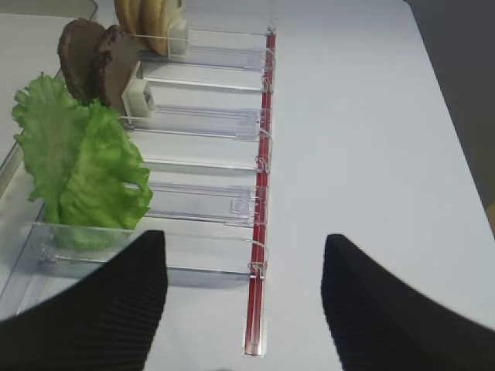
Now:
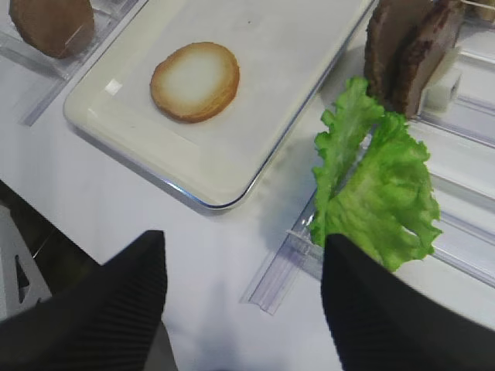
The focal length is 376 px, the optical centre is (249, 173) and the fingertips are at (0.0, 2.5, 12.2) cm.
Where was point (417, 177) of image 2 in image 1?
[116, 133]
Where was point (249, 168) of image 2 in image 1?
out of view
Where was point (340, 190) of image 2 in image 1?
[68, 180]
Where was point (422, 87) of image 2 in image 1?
[120, 94]
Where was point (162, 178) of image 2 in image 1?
out of view
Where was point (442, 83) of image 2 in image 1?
[135, 89]
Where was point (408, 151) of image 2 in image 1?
[104, 117]
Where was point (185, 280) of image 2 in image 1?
out of view
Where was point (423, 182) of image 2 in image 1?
[121, 134]
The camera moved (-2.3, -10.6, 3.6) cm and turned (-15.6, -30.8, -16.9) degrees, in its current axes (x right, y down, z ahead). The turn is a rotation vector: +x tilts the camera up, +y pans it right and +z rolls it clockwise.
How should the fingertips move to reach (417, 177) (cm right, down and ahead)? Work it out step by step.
Same point in image 1: (116, 133)
Lens distortion: small
Corrected for the turn = (116, 133) rotated by (15.6, 30.8, 16.9) degrees = (355, 17)
Parallax in y = 17 - 177 = -160 px
Pixels from centre = 17 - 173 = -156 px
Depth = (focal length * move down - pixels from centre * move ahead) / parallax = (376 * (-10.6) - (-156) * 3.6) / (-160) = (-3985.6 - (-561.6)) / (-160) = -3424 / (-160) = 21.4 cm
Right of the camera ~ 9.4 cm
Down from the camera ~ 0.2 cm
From the fingertips = (right, down, depth) - fingertips = (9.4, 0.2, 21.4) - (0.0, 2.5, 12.2) = (9.4, -2.3, 9.2) cm
Is that point where the fingertips would close? no
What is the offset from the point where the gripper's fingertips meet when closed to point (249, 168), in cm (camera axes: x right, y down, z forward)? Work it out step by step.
Same point in image 1: out of view, so can't triangulate
Depth by eye ~ 35.0 cm
Right of the camera = (x - centre x) * depth / focal length = (249 - 249) * 35.0 / 376 = 0.0 cm
Down from the camera = (y - centre y) * depth / focal length = (168 - 173) * 35.0 / 376 = -0.5 cm
From the fingertips = (right, down, depth) - fingertips = (0.0, -0.5, 35.0) - (0.0, 2.5, 12.2) = (0.0, -3.0, 22.8) cm
Is that point where the fingertips would close? no
